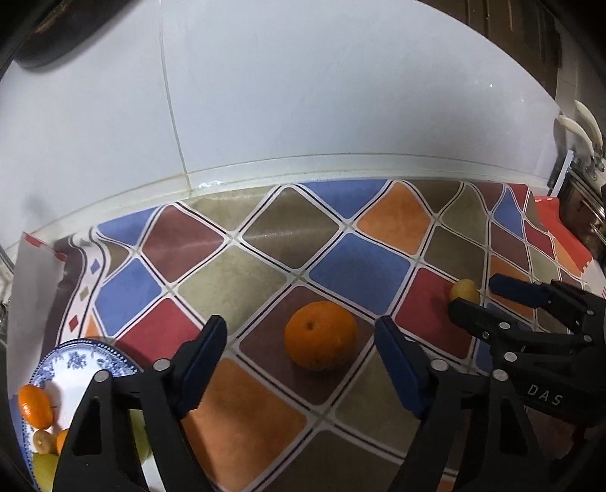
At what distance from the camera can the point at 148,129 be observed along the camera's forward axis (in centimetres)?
15.0

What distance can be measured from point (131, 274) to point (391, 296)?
0.237 m

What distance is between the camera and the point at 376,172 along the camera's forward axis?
218 mm

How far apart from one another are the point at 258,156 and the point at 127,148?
130 mm

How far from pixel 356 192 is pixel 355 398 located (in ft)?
0.562

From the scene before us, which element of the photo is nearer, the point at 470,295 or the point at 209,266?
the point at 470,295

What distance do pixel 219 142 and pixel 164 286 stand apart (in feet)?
0.446

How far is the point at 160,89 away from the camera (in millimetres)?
129

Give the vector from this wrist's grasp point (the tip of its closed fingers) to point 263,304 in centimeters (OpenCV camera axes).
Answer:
(-2.7, 0.0, 3.5)

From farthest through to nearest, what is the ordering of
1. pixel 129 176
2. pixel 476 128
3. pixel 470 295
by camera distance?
1. pixel 476 128
2. pixel 129 176
3. pixel 470 295

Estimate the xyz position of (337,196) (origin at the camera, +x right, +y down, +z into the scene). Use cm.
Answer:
(3.4, -5.5, 20.5)

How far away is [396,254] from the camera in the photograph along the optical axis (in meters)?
0.200

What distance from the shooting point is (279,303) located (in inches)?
6.57

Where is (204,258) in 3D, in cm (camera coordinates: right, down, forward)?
(-8.7, 0.1, 19.8)

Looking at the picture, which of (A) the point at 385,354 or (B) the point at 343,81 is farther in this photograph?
(B) the point at 343,81

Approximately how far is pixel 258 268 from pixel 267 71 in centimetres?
16.7

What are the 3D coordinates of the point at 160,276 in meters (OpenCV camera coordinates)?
(-0.128, 0.017, 0.185)

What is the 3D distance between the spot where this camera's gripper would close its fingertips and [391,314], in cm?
7.2

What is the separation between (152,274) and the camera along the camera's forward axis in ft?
0.609

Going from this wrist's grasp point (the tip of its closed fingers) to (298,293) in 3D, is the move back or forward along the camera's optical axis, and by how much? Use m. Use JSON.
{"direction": "forward", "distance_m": 0.042}

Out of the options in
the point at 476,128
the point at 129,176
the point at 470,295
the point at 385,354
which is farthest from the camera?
the point at 476,128

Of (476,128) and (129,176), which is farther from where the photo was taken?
(476,128)

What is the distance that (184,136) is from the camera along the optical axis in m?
0.166

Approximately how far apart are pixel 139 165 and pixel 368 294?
0.775 ft

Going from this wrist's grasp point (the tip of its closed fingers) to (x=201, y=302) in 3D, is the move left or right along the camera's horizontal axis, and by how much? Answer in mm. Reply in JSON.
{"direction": "left", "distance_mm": 76}

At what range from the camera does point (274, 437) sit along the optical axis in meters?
0.102

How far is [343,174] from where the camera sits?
0.695 ft
